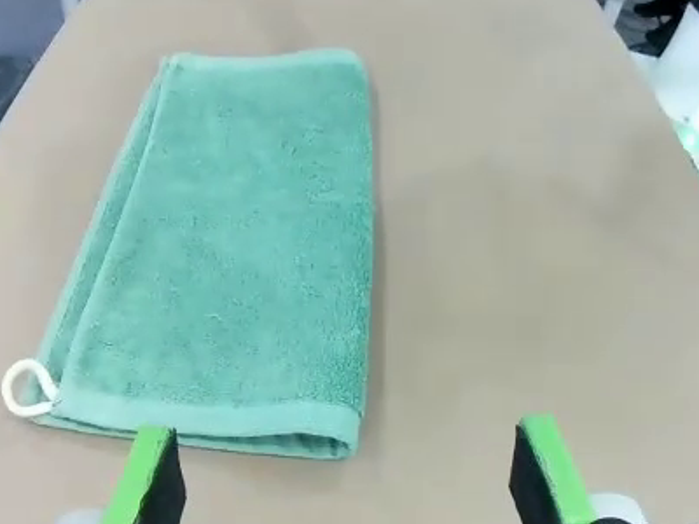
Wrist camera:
Estimate the camera's range to point x=629, y=231. Tell me briefly.
Depth: 17.7 inches.

Straight-line distance, point x=159, y=388 to point x=236, y=68? Tell me briefly.
About 11.9 inches apart.

What's the range from the camera to point x=89, y=95? Answer in a sentence.
It's about 19.0 inches away.

depth of point x=290, y=332
Answer in a sentence.
I'd say 14.0 inches.

